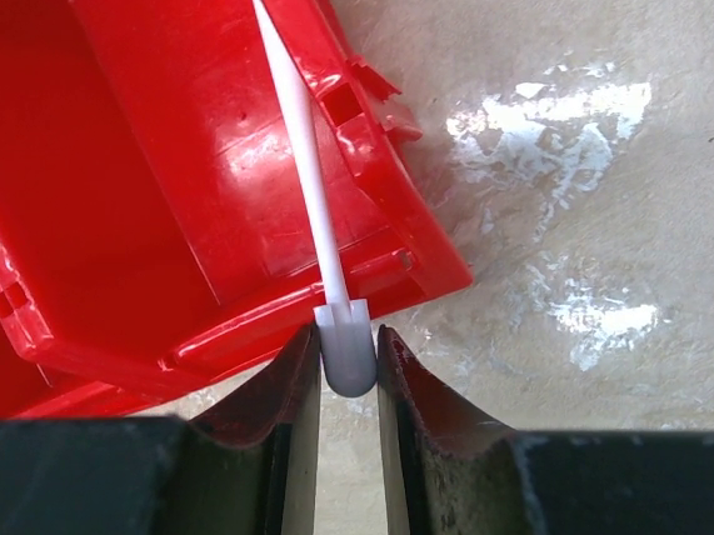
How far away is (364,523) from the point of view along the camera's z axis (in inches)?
8.61

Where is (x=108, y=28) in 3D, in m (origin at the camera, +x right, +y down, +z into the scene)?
(-0.102, -0.098, 0.201)

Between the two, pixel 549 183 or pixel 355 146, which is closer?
pixel 355 146

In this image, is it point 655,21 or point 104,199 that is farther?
point 104,199

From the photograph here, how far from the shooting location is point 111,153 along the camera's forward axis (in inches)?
7.52

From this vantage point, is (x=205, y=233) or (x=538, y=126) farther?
(x=205, y=233)

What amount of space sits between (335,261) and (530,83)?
3.59 inches

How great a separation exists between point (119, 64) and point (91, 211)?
72mm

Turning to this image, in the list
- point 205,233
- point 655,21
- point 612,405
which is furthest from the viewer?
point 205,233

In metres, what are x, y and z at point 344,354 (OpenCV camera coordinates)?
(-0.004, 0.024, 0.138)

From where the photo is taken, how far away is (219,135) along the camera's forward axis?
198mm

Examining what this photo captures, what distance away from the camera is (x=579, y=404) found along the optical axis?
0.180 m

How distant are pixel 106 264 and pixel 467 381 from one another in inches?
5.47

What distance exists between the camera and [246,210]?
201mm

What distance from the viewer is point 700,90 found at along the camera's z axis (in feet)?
0.493

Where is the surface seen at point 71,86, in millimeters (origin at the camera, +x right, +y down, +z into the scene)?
(-108, -69, 186)

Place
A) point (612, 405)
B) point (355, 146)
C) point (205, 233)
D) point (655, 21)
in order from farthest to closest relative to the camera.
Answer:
point (205, 233) → point (612, 405) → point (655, 21) → point (355, 146)

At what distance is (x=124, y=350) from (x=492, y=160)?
0.460ft

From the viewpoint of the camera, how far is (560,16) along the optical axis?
0.157 m

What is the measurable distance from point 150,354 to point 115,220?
5.1 cm

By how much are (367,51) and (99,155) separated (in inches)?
4.21

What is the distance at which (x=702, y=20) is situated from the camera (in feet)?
0.482

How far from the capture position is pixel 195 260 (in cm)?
21.1
